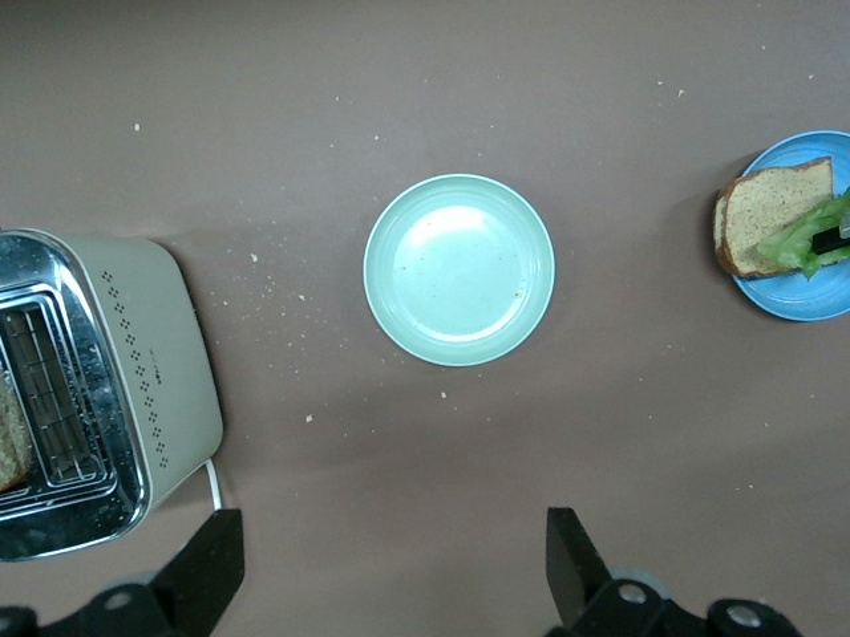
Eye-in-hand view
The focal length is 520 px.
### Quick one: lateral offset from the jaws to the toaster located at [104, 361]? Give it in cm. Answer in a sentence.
Measured left/right from the fingertips, the toaster located at [104, 361] sits 23.3 cm left.

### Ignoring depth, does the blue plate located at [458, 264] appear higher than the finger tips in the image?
Yes.

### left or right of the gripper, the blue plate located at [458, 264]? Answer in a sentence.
Horizontally, the blue plate located at [458, 264] is offset from the gripper to the right.

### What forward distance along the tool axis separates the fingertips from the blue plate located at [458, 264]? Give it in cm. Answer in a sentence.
The axial distance from the jaws to the blue plate located at [458, 264] is 40.0 cm.

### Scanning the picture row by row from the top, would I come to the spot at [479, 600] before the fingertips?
No.

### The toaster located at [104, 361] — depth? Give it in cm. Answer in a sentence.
The distance from the camera to the toaster located at [104, 361] comes out to 38.1 cm.

